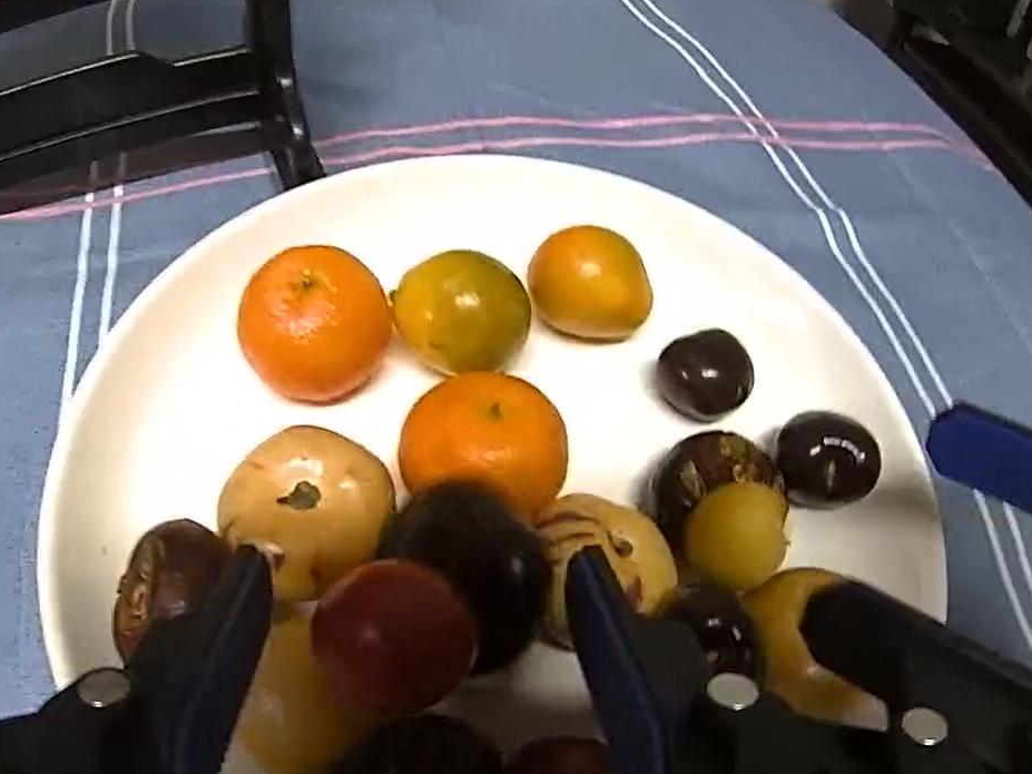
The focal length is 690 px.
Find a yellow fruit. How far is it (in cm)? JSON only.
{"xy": [461, 312], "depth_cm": 19.5}
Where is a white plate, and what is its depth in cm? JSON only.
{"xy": [165, 412], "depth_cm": 19.1}
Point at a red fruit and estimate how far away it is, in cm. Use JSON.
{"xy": [393, 638], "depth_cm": 10.7}
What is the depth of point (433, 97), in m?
0.297
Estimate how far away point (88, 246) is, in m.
0.255
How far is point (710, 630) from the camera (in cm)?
13.1
